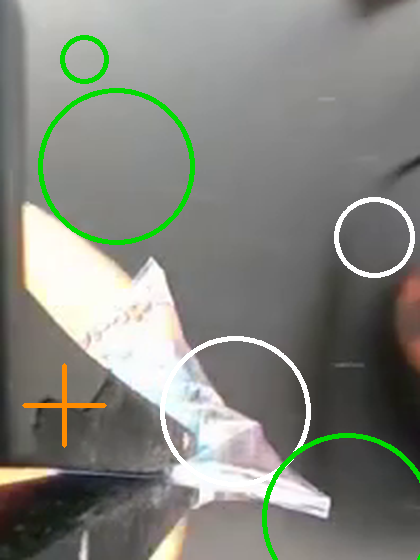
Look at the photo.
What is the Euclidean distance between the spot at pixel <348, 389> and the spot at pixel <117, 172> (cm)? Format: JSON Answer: {"answer_cm": 14.5}
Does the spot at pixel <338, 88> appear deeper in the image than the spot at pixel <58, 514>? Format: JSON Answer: {"answer": true}
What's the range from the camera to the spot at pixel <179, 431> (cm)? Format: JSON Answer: {"answer_cm": 9.4}
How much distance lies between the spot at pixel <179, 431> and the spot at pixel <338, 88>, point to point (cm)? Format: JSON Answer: {"answer_cm": 33.3}
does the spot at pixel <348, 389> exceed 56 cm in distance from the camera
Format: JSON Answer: {"answer": false}
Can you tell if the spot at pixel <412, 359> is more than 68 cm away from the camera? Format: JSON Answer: {"answer": false}
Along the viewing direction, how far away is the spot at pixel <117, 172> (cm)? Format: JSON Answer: {"answer_cm": 33.3}
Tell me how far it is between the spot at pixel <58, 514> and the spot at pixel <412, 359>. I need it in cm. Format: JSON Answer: {"answer_cm": 24.6}
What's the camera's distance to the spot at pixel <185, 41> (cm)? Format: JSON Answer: {"answer_cm": 37.6}
